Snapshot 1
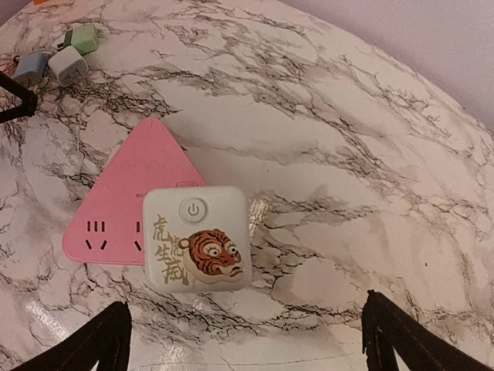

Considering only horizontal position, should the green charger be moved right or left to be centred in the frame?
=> Right
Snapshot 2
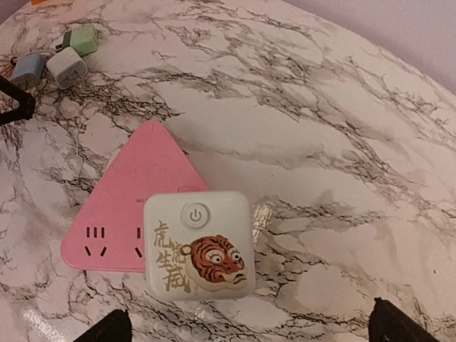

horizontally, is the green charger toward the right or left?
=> Left
